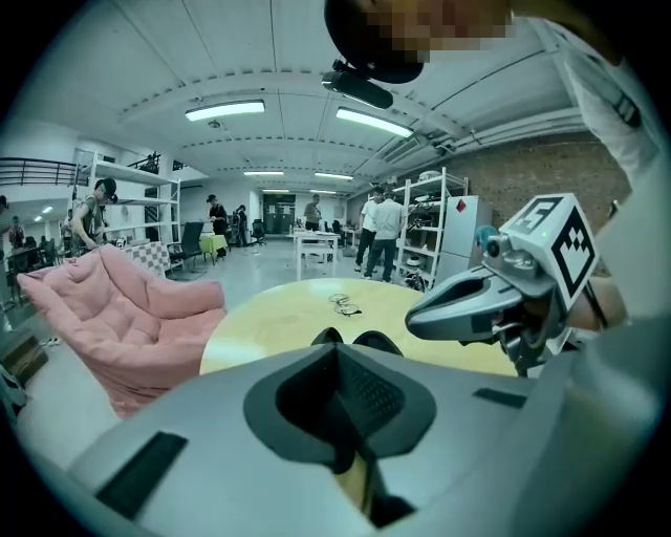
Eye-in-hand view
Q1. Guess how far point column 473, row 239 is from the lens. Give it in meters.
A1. 1.735 m

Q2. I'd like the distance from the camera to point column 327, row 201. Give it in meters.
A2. 5.615 m

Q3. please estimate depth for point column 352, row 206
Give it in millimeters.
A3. 5540 mm

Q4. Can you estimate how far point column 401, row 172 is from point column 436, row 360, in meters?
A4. 4.893 m

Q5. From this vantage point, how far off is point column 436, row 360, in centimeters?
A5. 21.4 cm

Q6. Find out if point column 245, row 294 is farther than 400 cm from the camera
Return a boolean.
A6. false

